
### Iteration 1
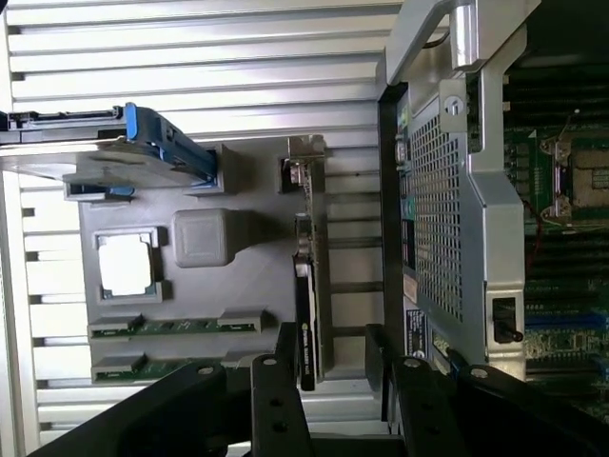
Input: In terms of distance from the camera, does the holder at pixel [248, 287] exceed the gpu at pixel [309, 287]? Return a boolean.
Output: true
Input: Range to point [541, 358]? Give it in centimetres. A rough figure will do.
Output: Point [541, 358] has a depth from the camera of 31 cm.
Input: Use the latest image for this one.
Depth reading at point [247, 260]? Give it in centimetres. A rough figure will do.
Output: The distance between the lens and point [247, 260] is 33 cm.
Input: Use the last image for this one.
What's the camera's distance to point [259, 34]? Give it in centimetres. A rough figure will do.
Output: Point [259, 34] has a depth from the camera of 32 cm.

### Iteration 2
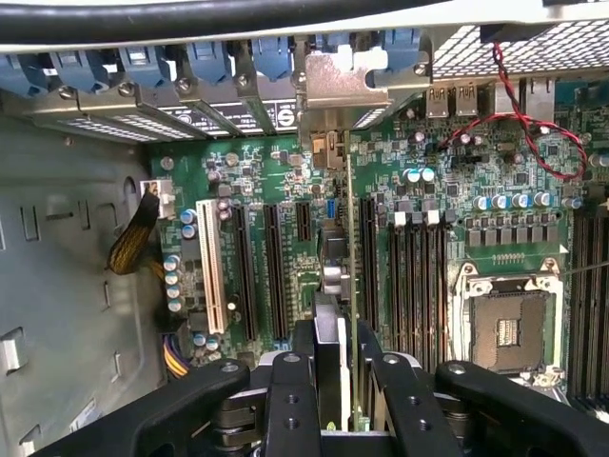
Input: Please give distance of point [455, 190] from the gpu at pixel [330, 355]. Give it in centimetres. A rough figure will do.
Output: The gpu at pixel [330, 355] lies at a distance from point [455, 190] of about 16 cm.
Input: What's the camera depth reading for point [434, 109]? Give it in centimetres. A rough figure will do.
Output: The scene depth at point [434, 109] is 22 cm.
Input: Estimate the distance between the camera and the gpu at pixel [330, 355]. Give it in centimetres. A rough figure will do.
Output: In this image, the depth of the gpu at pixel [330, 355] is roughly 13 cm.
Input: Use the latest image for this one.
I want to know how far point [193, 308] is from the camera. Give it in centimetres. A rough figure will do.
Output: Measured from the camera, point [193, 308] is 25 cm away.
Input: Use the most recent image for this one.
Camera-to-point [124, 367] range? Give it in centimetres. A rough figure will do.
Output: Measured from the camera, point [124, 367] is 20 cm away.
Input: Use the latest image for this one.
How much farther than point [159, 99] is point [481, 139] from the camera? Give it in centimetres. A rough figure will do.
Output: The distance from the camera to point [481, 139] exceeds that to point [159, 99] by 9 cm.
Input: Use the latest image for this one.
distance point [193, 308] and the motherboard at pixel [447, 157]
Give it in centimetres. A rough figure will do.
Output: distance from point [193, 308] to the motherboard at pixel [447, 157] is roughly 19 cm
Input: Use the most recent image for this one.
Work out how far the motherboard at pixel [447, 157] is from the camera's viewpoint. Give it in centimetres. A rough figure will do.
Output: The camera is separated from the motherboard at pixel [447, 157] by 24 cm.
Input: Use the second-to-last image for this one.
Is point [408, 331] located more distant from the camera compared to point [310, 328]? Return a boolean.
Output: true
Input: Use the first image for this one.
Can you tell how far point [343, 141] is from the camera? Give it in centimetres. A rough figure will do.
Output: The depth of point [343, 141] is 33 cm.
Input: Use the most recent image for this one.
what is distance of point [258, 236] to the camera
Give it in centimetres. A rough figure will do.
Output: The camera's distance to point [258, 236] comes out to 25 cm.
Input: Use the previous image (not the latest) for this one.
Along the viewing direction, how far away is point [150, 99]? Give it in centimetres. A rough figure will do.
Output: Looking through the camera, point [150, 99] is about 33 cm away.
